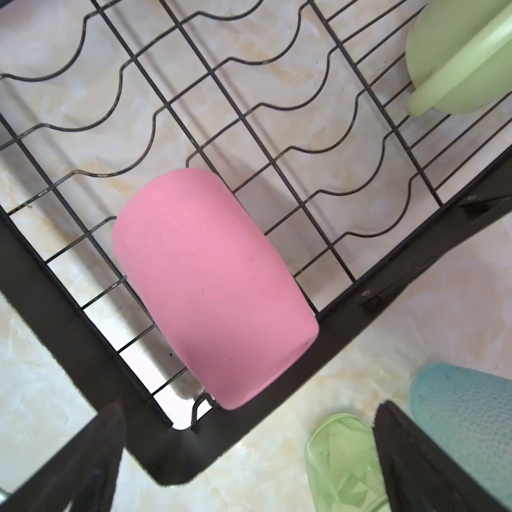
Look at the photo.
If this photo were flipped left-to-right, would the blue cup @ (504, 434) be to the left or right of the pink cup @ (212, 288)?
Left

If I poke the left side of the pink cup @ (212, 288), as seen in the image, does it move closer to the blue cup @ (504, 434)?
Yes

